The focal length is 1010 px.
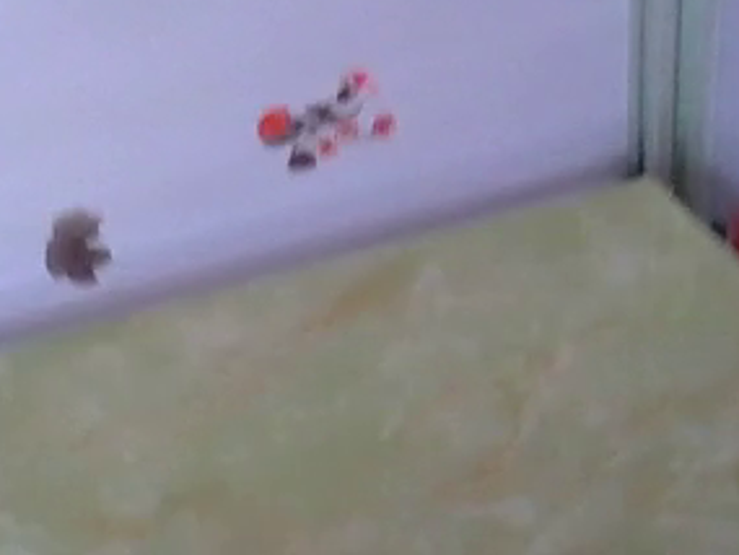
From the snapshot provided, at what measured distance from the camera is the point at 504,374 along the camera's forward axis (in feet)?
1.377

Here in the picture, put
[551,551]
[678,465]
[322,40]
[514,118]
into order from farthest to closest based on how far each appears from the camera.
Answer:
[514,118]
[322,40]
[678,465]
[551,551]

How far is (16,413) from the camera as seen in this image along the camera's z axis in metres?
0.438

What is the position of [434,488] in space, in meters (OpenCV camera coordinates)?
(0.024, 0.077, 0.373)

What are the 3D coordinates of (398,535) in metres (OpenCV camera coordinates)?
(0.010, 0.090, 0.356)

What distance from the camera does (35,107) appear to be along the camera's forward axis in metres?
0.463

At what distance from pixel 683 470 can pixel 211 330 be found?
217 mm

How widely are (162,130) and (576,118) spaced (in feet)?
0.728

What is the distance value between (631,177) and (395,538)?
29.6cm

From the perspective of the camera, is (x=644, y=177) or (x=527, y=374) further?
(x=644, y=177)

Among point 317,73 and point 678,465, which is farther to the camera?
point 317,73

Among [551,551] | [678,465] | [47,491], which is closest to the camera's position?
[551,551]

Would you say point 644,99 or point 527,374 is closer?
point 527,374

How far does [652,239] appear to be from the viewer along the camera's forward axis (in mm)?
485

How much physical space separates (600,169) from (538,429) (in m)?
0.223

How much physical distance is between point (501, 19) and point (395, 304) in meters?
0.157

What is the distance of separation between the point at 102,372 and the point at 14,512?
0.082 meters

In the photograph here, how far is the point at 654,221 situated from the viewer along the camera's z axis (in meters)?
0.497

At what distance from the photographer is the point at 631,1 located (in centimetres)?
51.9

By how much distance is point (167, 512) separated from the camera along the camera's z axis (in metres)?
0.379

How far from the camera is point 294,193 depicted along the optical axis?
1.715 ft

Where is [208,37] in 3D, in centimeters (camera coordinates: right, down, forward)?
(-7.5, -11.3, 47.0)

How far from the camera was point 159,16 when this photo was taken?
18.05 inches
